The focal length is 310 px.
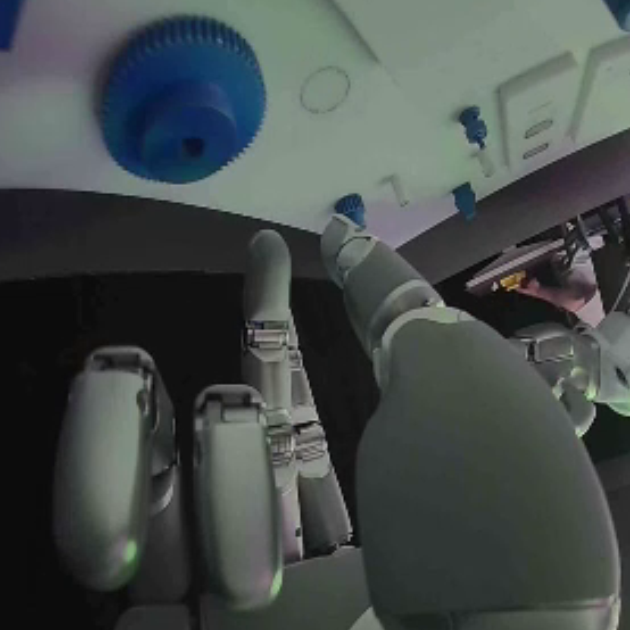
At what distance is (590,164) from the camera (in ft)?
0.881

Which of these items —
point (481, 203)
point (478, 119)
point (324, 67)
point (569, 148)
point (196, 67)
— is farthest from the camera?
point (481, 203)

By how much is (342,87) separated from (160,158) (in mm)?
81

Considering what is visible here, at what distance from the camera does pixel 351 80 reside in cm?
12.6

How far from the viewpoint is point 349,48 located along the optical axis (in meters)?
0.110

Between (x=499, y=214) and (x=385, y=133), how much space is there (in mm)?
290

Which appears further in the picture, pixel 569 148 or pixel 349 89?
pixel 569 148

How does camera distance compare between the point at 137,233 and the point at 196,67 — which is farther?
the point at 137,233

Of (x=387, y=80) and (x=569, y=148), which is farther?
(x=569, y=148)

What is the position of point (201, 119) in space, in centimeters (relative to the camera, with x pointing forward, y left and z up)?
(9.5, 3.9, 5.3)

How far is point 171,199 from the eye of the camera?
15.8cm

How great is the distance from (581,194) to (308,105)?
492 millimetres

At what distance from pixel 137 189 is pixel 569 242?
172.6 cm

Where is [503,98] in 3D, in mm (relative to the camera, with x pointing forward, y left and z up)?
(146, -106, 108)

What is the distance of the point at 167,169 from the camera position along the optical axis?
0.107 metres

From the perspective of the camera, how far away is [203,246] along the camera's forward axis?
0.222 meters

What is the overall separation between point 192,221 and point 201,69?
11.0cm

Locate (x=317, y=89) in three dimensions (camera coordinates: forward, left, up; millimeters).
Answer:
(126, 1, 80)

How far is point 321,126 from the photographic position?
0.484 ft

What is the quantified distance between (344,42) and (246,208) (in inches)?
4.22

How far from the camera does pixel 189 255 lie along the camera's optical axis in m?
0.227

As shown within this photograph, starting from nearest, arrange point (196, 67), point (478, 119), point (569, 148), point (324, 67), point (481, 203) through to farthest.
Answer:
point (196, 67), point (324, 67), point (478, 119), point (569, 148), point (481, 203)

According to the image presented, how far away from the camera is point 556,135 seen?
0.611 feet
